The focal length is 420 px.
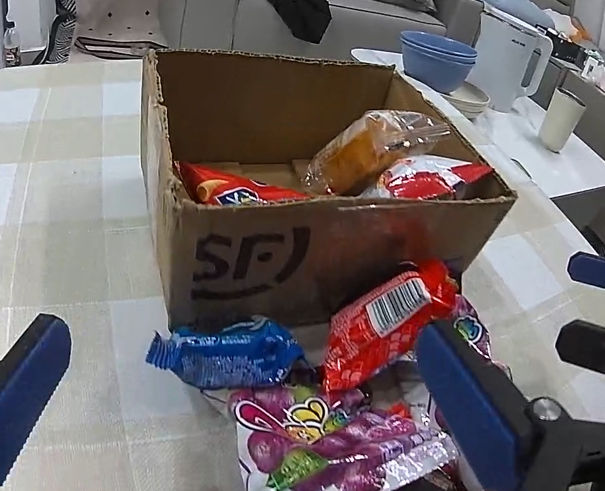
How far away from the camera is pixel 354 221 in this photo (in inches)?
8.26

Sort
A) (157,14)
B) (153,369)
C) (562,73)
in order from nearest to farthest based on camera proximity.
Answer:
(153,369)
(562,73)
(157,14)

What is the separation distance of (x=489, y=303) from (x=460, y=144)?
147 mm

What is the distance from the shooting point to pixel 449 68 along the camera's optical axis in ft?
2.749

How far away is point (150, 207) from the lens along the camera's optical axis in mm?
308

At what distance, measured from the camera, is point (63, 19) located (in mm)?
1830

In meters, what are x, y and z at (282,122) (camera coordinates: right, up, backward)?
(-0.017, 0.109, -0.357)

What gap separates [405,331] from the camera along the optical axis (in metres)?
0.214

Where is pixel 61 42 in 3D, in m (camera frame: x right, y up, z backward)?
(-1.220, 1.039, -1.682)

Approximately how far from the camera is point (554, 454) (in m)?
0.059

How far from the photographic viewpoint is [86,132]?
1.250 ft

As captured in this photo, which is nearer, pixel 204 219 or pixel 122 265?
pixel 204 219

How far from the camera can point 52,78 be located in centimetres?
44.5

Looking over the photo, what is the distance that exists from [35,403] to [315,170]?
28.0cm

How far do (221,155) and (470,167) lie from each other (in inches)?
8.51

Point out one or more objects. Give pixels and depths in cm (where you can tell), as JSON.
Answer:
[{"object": "red chip bag", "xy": [228, 189], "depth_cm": 23.5}, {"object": "brown cardboard box", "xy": [323, 248], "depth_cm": 22.0}, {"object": "cup", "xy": [563, 120], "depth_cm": 88.0}, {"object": "kettle", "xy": [516, 63], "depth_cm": 98.3}, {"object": "red-white bag", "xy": [431, 174], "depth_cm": 24.7}, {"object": "clear-wrapped bread pack", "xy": [374, 150]}]

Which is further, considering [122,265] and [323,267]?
[122,265]

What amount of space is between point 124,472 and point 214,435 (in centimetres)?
5.5
